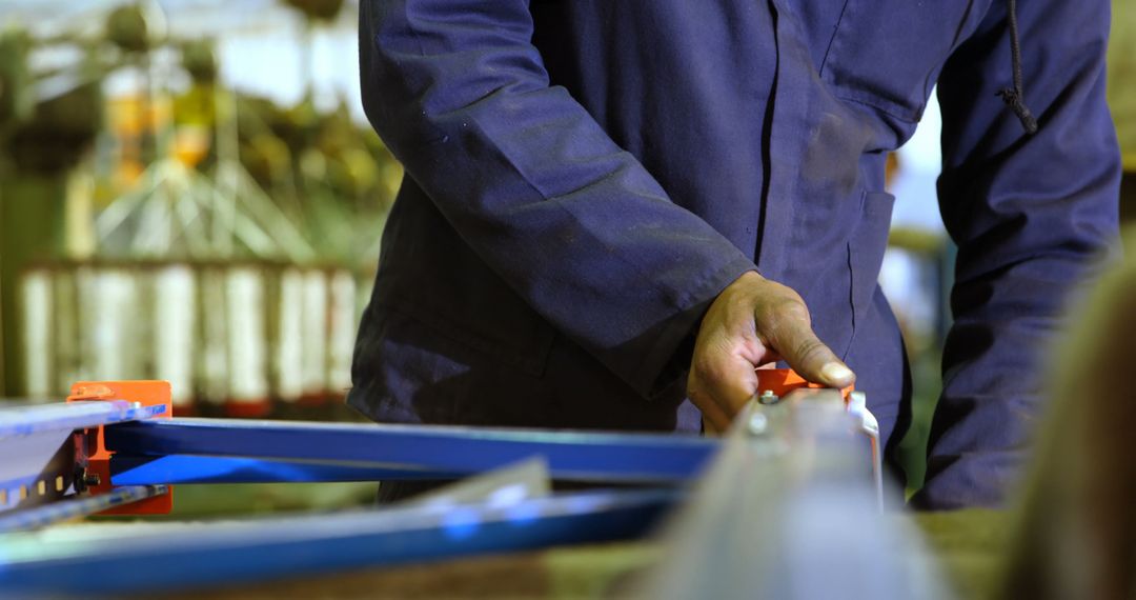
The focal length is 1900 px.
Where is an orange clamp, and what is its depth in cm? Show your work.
Position in the image: (101, 452)
Endpoints: (117, 381), (128, 514)
Apparent size = √((128 − 117)² + (514 − 381)²) = 133 px
Physical size ≈ 10.9 cm
Depth = focal length × physical size ÷ apparent size = 1900 × 10.9 ÷ 133 = 155.7 cm
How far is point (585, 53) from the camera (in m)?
1.816
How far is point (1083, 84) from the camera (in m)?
2.116
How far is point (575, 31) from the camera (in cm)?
181.9
